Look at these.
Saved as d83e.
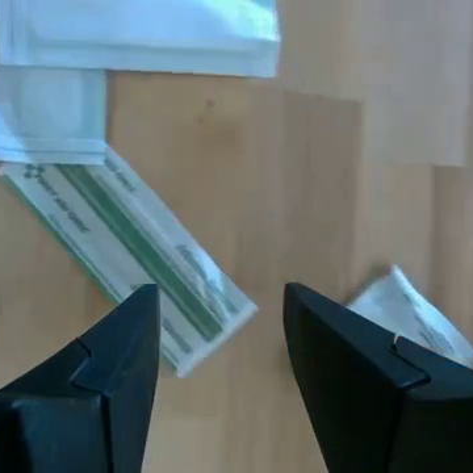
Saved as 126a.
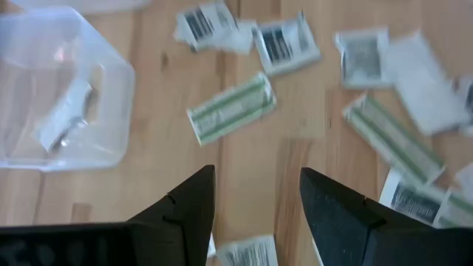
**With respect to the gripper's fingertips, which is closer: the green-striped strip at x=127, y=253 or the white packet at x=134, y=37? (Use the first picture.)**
green-striped strip

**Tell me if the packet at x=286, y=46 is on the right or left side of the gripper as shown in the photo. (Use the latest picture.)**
right

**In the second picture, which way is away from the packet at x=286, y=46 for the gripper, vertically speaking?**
down

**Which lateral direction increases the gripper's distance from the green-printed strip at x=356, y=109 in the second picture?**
left

